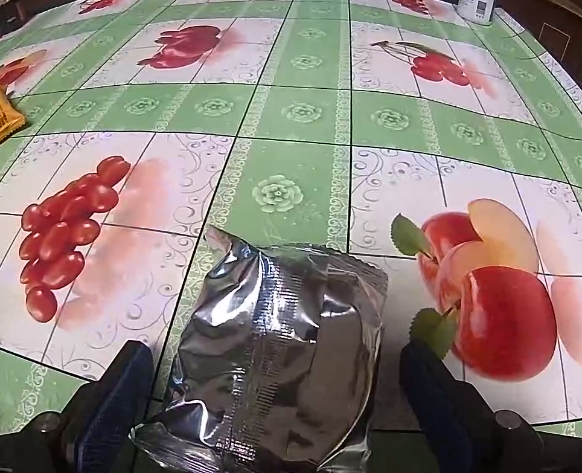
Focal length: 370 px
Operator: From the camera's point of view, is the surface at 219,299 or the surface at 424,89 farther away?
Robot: surface at 424,89
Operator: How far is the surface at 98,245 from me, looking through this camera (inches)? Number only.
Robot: 5.7
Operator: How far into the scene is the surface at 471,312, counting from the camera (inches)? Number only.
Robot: 5.1
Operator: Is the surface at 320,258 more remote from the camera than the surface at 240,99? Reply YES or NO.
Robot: NO
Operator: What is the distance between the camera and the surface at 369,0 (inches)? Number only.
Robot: 14.0
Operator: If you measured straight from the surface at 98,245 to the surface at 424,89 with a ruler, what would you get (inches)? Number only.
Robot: 8.7
